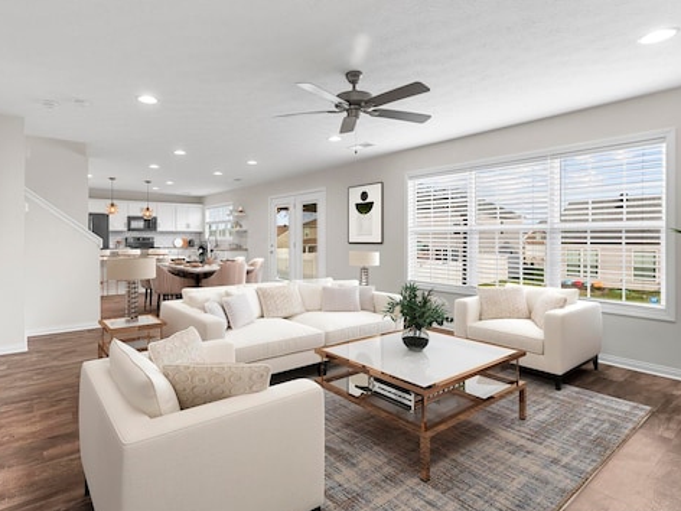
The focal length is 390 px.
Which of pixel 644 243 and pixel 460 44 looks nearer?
pixel 460 44

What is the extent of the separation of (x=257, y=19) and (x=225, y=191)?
335 inches

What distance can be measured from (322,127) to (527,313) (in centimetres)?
302

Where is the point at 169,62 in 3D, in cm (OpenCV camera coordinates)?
(-130, -146, 281)

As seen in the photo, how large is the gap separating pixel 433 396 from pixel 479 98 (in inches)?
111

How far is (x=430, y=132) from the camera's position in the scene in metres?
4.95

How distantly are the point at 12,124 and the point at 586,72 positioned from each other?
549cm

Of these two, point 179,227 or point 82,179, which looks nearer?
point 82,179

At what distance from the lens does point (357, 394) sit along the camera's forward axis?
2.68 m

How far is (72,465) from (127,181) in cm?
791

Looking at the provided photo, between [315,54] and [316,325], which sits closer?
[315,54]

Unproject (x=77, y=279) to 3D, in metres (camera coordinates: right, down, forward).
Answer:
(-3.57, 0.32, 4.93)

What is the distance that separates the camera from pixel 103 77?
3.01 metres

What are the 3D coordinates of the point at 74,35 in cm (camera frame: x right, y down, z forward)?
(-174, -144, 237)

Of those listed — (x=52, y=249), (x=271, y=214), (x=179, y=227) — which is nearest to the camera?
(x=52, y=249)

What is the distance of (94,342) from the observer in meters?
4.42

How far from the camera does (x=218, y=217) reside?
36.2 ft

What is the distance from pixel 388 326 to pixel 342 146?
2.75 m

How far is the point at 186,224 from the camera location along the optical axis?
37.3 feet

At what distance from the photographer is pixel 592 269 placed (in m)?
4.42

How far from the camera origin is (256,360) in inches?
124

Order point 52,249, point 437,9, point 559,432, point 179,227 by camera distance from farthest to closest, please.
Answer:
point 179,227, point 52,249, point 559,432, point 437,9

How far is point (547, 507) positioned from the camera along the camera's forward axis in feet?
6.52
